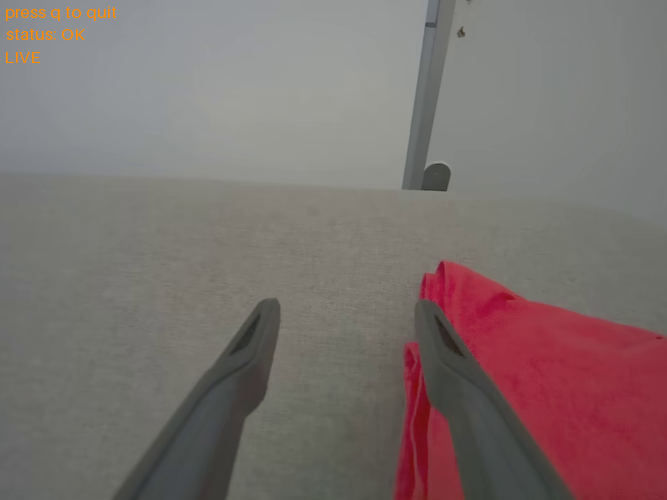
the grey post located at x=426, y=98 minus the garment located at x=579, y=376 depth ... 285 millimeters
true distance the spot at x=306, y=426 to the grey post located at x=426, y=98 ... 437 millimeters
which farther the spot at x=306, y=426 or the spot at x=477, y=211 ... the spot at x=477, y=211
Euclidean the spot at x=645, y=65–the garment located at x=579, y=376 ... 510 millimeters
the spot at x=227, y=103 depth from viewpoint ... 457 millimeters
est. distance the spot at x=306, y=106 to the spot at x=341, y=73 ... 63 millimeters
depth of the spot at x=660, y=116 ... 482 millimeters
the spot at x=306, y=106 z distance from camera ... 452 millimeters
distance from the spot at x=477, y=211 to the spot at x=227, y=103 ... 347 millimeters
